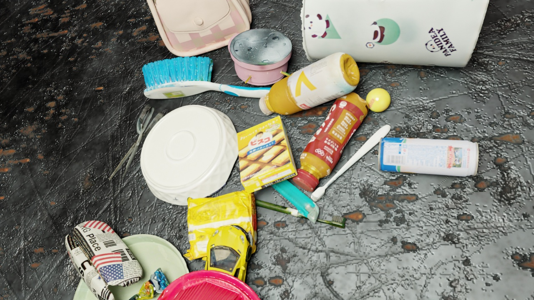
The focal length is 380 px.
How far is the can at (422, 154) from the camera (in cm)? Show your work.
Edge pixels: (378, 154), (478, 159)
Physical span parallel to the image plane ≈ 15.0 cm
Span in the image = √((478 - 378)² + (159 - 154)²) = 100 px
Depth = focal length × physical span / span in the image = 380 × 15.0 / 100 = 57.0 cm
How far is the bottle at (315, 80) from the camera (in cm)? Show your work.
Edge pixels: (260, 109), (357, 66)
Physical span parallel to the image plane ≈ 18.3 cm
Span in the image = √((357 - 260)² + (109 - 66)²) = 106 px
Depth = focal length × physical span / span in the image = 380 × 18.3 / 106 = 65.6 cm
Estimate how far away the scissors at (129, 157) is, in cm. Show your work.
Edge pixels: (154, 110), (108, 178)
Physical span parallel to the image plane ≈ 16.0 cm
Span in the image = √((154 - 108)² + (178 - 110)²) = 82 px
Depth = focal length × physical span / span in the image = 380 × 16.0 / 82 = 74.1 cm
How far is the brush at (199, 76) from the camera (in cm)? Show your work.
Edge pixels: (144, 90), (269, 89)
Physical span parallel to the image plane ≈ 25.8 cm
Span in the image = √((269 - 144)² + (90 - 89)²) = 125 px
Depth = focal length × physical span / span in the image = 380 × 25.8 / 125 = 78.4 cm
